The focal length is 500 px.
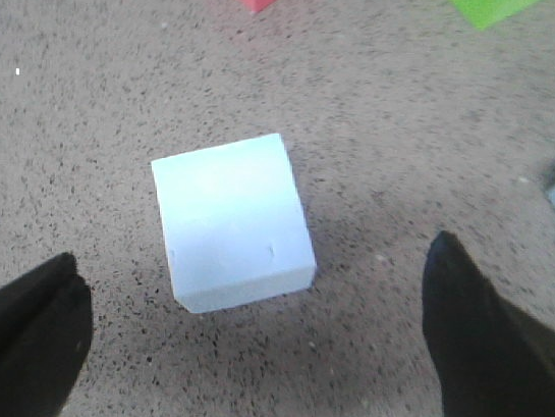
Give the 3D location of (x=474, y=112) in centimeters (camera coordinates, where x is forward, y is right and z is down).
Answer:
(29.3, 11.5, -5.6)

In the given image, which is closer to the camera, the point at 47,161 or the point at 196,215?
the point at 196,215

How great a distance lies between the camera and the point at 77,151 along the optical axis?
286mm

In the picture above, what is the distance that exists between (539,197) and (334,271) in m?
0.120

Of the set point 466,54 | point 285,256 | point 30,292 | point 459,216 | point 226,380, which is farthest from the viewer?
point 466,54

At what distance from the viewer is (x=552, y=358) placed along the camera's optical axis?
7.2 cm

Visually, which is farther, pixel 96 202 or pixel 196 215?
pixel 96 202

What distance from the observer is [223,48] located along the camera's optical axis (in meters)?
0.309

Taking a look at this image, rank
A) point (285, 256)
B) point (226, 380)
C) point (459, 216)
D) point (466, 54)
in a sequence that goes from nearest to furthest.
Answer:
point (285, 256) < point (226, 380) < point (459, 216) < point (466, 54)

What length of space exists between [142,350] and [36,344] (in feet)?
0.585

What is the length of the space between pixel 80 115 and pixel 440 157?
21.1cm

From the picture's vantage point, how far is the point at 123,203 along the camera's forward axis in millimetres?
275

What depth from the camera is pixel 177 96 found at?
29.8 cm

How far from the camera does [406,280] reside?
261 mm

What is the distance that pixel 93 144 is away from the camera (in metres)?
0.287

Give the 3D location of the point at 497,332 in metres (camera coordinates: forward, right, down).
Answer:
(0.080, 0.034, 0.019)

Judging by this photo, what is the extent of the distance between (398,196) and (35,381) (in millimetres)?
224

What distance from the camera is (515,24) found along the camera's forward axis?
314 mm

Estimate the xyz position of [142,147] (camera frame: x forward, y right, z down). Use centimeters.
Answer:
(28.6, -7.8, -3.5)

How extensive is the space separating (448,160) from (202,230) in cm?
15.3

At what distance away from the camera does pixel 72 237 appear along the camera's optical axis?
0.882ft

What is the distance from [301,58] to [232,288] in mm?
164
